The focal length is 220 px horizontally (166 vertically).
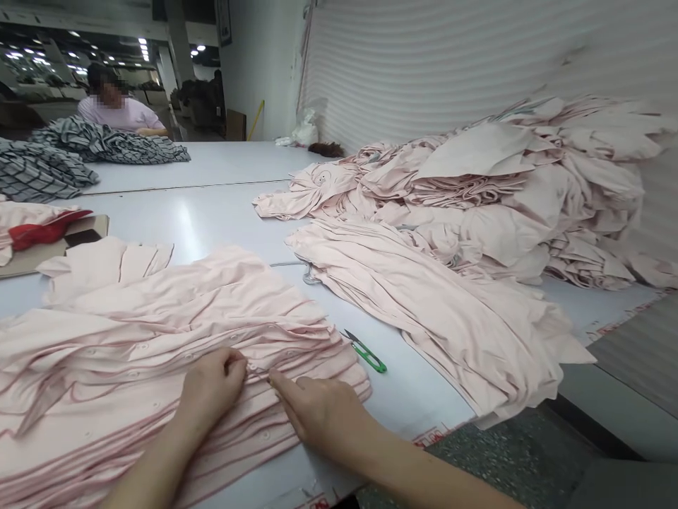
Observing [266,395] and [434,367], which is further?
[434,367]

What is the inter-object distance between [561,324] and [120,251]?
3.433ft

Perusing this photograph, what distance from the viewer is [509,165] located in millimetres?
621

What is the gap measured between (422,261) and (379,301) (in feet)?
0.513

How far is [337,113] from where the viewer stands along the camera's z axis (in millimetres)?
1668

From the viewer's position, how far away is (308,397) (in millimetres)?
250

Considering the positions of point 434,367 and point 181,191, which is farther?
point 181,191

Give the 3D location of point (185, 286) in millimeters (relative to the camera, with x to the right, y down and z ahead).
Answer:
(-311, 88, 390)

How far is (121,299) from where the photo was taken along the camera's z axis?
29.8 cm

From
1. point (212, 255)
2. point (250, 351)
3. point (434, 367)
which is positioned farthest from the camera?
point (212, 255)

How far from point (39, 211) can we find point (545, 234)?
139.8cm

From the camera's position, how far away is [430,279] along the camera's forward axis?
21.64 inches

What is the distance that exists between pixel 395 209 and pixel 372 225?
0.824 feet

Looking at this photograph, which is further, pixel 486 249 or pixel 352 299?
pixel 486 249

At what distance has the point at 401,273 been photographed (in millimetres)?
553

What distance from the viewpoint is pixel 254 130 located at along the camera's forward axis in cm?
235.9

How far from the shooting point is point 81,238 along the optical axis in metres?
0.479

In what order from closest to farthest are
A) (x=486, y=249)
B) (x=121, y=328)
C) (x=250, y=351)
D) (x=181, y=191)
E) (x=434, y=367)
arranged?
1. (x=121, y=328)
2. (x=250, y=351)
3. (x=434, y=367)
4. (x=486, y=249)
5. (x=181, y=191)

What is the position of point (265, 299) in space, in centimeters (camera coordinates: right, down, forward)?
(-15.0, 12.4, 43.8)

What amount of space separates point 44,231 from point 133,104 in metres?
1.754

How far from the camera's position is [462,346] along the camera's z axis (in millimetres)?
464

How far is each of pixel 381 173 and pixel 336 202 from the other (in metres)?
0.191

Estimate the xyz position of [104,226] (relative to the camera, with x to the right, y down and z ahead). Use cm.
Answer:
(-73.9, -11.7, 53.4)
